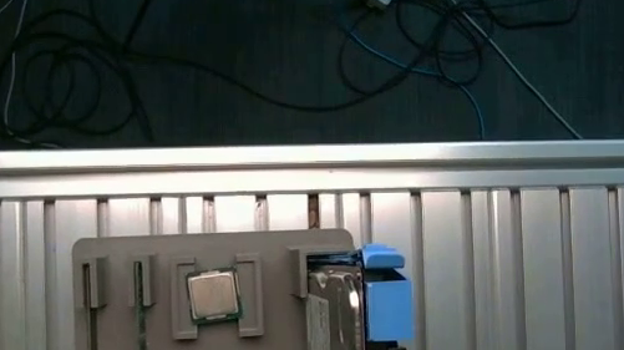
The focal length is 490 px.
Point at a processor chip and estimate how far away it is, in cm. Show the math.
Position in the image: (214, 299)
Opposite edges: (211, 270), (217, 322)
Span in pixels = sqrt((217 - 211)^2 + (322 - 270)^2) = 52 px
True span: about 3.7 cm
Distance = focal length * true span / span in pixels = 490 * 3.7 / 52 = 34.9 cm
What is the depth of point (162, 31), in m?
1.218
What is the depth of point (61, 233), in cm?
36.8
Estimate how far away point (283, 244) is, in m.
0.368
